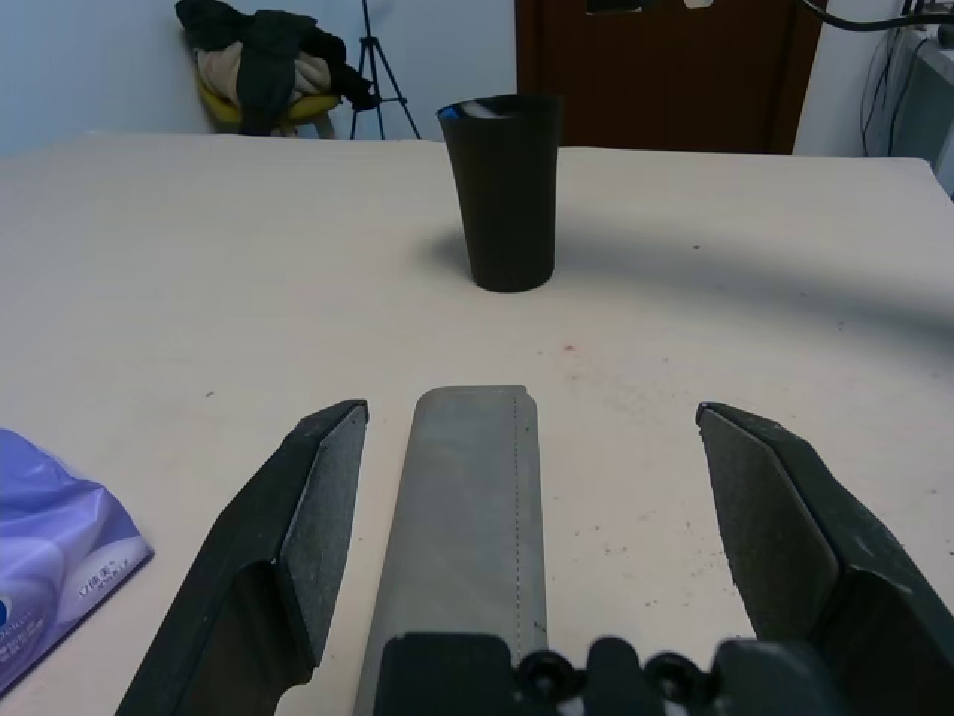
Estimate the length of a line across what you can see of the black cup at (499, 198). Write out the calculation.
Real span ≈ 13.1 cm
Edge pixels: (499, 97), (499, 291)
Span in pixels = 291 − 97 = 194 px
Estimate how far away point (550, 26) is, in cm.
190.6
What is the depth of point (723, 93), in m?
1.869
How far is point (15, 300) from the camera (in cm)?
45.6
